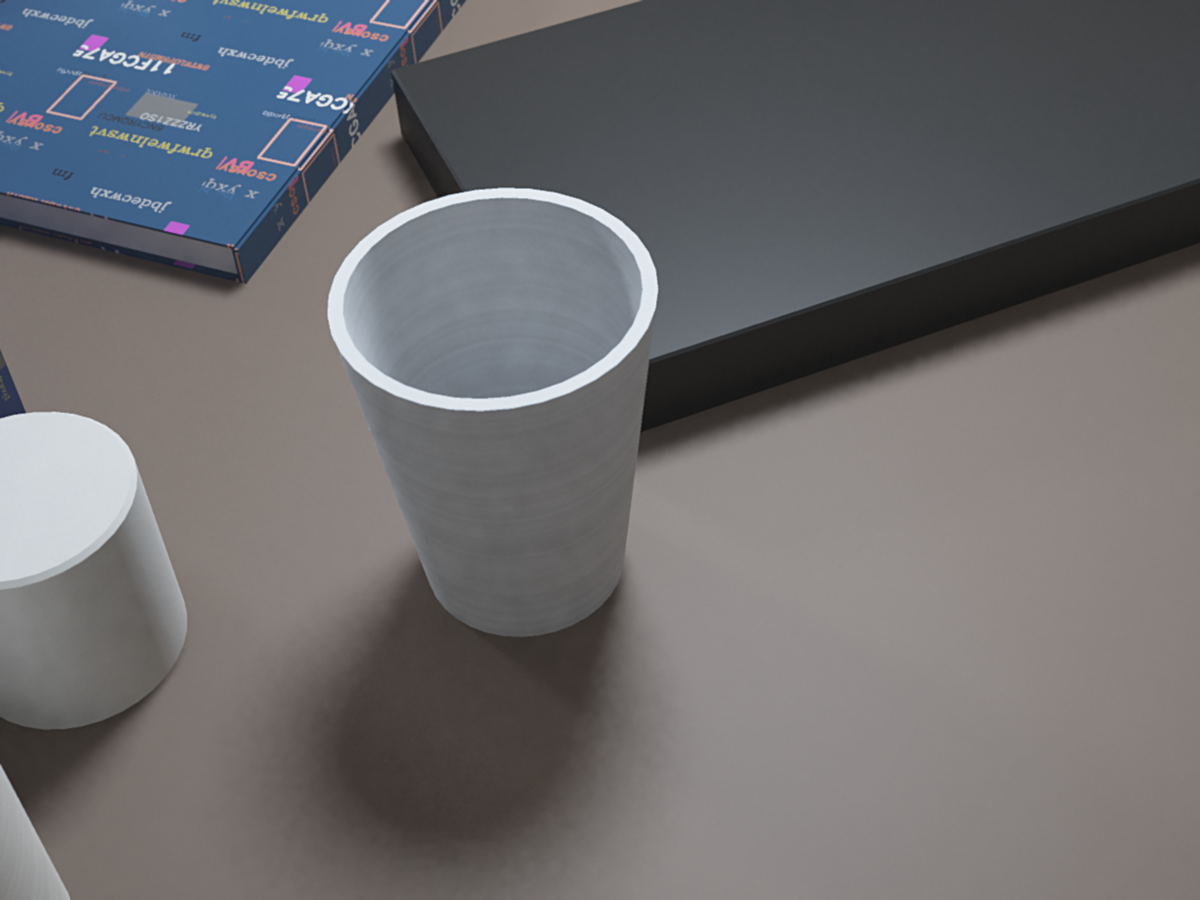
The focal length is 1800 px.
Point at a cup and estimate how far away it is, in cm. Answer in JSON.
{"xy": [500, 329], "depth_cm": 40.6}
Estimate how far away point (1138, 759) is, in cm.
37.8
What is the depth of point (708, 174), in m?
0.481
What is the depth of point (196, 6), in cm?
56.9
